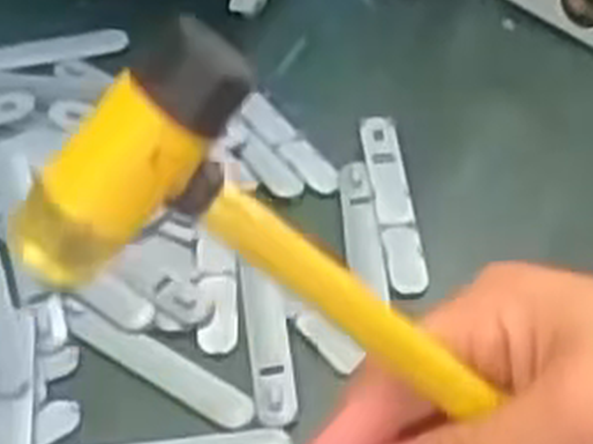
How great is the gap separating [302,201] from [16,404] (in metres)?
0.138

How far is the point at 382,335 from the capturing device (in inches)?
12.54

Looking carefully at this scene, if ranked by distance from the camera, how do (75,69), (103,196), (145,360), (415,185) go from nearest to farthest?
1. (103,196)
2. (145,360)
3. (415,185)
4. (75,69)

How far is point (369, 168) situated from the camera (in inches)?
20.90

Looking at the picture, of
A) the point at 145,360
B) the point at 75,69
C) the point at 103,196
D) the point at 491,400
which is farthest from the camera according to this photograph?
the point at 75,69

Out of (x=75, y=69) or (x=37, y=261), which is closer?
(x=37, y=261)

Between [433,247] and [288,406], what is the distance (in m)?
0.091

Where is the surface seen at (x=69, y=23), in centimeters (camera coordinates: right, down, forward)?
(-10.5, -9.2, 61.8)

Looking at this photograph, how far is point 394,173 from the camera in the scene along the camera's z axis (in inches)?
20.76

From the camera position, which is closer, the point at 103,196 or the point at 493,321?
the point at 103,196

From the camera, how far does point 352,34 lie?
0.604m

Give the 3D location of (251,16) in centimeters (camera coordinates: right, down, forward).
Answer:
(-2.0, -9.5, 60.2)

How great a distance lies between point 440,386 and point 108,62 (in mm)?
312

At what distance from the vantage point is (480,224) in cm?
50.8

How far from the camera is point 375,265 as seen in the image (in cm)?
49.3

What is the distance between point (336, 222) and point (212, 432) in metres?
0.107

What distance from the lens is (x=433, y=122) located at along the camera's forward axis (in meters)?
0.557

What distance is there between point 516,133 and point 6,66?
225 millimetres

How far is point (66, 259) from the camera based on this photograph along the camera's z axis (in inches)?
11.68

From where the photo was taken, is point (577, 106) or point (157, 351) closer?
point (157, 351)

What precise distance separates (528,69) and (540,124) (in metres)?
0.035

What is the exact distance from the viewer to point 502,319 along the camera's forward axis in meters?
0.330

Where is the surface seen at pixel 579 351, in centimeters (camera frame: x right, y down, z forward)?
(7.2, 3.3, 32.0)
